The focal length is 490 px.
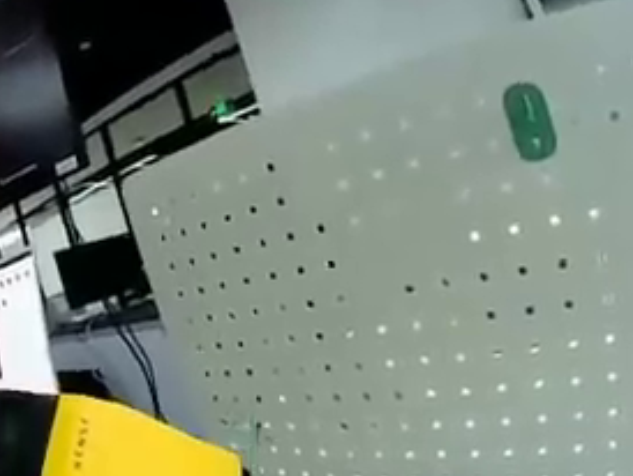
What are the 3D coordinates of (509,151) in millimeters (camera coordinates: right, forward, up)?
(114, 270, 52)

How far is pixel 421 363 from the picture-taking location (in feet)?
1.064

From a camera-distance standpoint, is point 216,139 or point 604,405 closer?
point 604,405

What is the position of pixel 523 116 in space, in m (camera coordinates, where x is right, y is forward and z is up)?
(0.121, 0.261, 0.071)

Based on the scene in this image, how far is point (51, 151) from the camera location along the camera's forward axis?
1.666 ft

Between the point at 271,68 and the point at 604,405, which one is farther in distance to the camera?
the point at 271,68

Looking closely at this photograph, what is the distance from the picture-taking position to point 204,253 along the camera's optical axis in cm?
39.7

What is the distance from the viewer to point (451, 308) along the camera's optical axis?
0.307 meters

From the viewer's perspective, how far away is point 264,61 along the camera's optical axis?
9.642 ft

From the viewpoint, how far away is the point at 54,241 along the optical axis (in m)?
4.900

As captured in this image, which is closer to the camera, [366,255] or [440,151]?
[440,151]

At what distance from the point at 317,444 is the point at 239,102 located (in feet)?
12.195

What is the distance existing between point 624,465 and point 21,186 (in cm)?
67.0

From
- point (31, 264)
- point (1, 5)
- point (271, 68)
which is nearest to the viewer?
point (1, 5)

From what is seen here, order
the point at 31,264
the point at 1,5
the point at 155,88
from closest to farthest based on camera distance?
the point at 1,5 → the point at 31,264 → the point at 155,88

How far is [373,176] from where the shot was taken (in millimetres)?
315

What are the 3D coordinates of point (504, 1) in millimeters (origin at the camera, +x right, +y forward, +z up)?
(1091, 2386, 1335)

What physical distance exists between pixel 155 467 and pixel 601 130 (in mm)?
272

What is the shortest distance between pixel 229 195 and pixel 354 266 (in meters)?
0.113

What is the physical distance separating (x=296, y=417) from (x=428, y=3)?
8.947 feet

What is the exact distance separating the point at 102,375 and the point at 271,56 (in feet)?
7.071

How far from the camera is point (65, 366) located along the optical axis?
255.9cm

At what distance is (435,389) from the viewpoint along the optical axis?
323mm
